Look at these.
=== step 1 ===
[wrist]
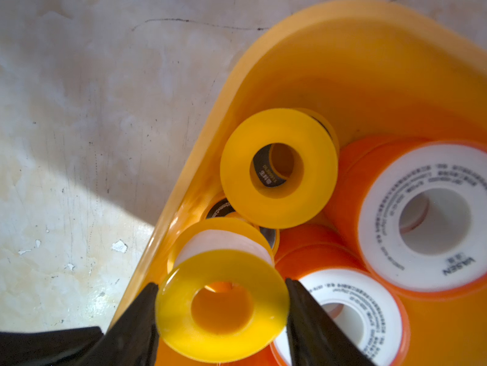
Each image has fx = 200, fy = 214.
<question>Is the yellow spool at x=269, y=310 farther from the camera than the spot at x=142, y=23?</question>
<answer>no</answer>
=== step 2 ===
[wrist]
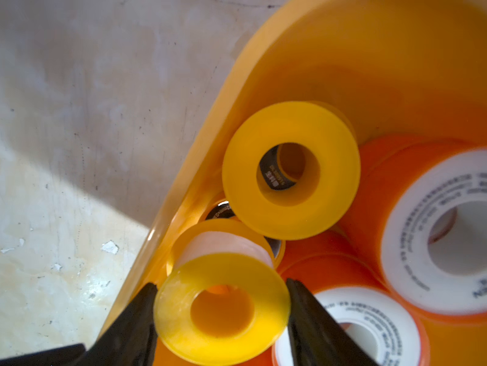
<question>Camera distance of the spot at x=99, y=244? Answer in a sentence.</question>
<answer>It's about 15.4 cm away.</answer>
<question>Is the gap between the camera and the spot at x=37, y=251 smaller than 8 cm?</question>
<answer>no</answer>
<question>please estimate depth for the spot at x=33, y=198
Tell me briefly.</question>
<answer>14.5 cm.</answer>
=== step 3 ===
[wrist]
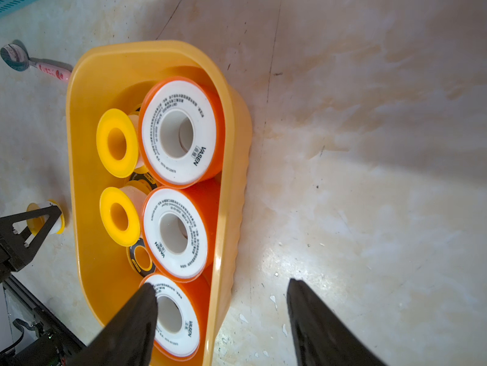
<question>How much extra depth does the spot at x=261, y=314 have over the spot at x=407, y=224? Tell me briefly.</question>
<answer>Something like 5.6 cm.</answer>
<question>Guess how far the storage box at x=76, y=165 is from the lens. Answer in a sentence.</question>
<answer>It's about 17.9 cm away.</answer>
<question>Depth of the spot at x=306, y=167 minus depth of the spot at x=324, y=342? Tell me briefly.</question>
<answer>by 9.5 cm</answer>
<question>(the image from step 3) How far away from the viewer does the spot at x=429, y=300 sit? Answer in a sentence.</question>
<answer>That's 15.1 cm.</answer>
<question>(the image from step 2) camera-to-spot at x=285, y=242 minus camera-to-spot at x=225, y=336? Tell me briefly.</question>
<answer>Around 4.1 cm, I think.</answer>
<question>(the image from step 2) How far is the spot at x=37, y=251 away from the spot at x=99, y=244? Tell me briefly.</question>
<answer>Around 5.9 cm.</answer>
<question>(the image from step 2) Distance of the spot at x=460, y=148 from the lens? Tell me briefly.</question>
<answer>8.7 cm, roughly.</answer>
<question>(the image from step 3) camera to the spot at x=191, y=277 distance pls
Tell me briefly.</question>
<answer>Close to 15.8 cm.</answer>
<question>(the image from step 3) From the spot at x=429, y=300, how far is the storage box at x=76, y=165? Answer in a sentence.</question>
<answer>I'd say 29.6 cm.</answer>
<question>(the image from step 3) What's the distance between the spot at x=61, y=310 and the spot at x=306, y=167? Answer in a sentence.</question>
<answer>It comes to 54.1 cm.</answer>
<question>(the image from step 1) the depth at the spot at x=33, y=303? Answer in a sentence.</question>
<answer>I'd estimate 18.2 cm.</answer>
